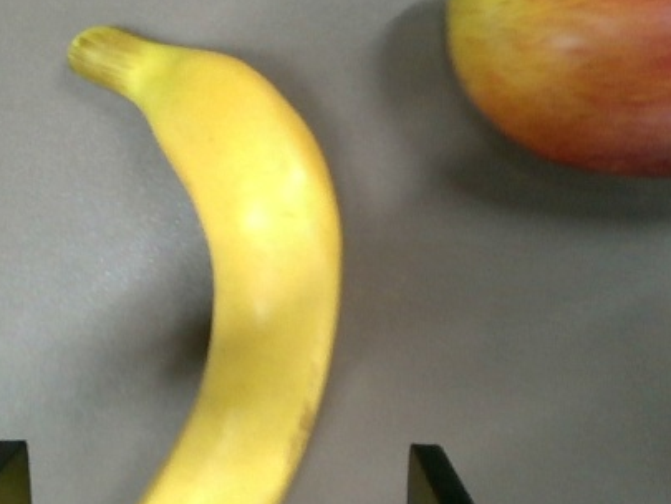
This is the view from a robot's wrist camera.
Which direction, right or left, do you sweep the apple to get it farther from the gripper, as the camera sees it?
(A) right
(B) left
A
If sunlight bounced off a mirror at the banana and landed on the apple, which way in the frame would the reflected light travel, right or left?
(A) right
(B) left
A
